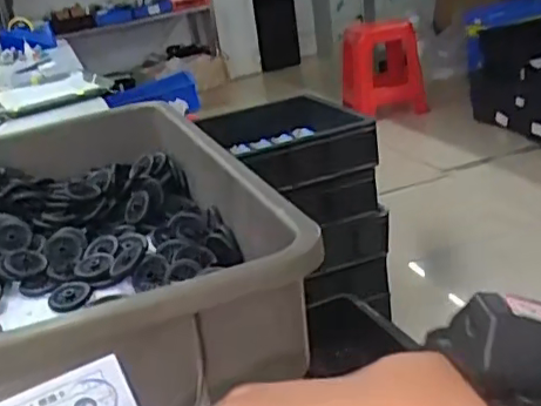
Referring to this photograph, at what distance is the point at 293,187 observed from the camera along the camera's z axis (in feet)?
5.07

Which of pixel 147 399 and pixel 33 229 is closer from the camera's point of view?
pixel 147 399

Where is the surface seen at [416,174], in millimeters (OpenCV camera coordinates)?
(614, -121, 2884)

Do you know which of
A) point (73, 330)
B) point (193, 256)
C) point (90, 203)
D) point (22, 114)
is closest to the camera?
point (73, 330)

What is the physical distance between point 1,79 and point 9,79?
0.05 metres

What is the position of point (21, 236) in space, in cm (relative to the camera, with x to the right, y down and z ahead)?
(-24.6, 3.3, 62.8)

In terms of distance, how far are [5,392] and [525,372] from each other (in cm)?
25.6

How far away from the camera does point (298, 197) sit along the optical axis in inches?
61.93

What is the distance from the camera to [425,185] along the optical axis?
277.7cm

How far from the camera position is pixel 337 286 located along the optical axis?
67.94 inches

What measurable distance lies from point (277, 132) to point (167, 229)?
1363mm

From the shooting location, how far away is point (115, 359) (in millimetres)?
360

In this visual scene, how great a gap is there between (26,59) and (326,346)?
5.913ft

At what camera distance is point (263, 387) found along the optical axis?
0.32 meters

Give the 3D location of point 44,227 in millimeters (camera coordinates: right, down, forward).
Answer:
(-233, 25, 654)

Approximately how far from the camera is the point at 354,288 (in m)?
1.77

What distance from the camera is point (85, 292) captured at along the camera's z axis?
0.56 m

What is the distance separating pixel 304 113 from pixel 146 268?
4.509ft

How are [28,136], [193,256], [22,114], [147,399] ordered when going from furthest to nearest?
[22,114] > [28,136] > [193,256] > [147,399]

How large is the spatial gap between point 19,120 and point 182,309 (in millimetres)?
1247

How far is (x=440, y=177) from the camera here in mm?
2851

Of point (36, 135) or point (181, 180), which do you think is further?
point (36, 135)

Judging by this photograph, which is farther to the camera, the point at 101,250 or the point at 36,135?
the point at 36,135
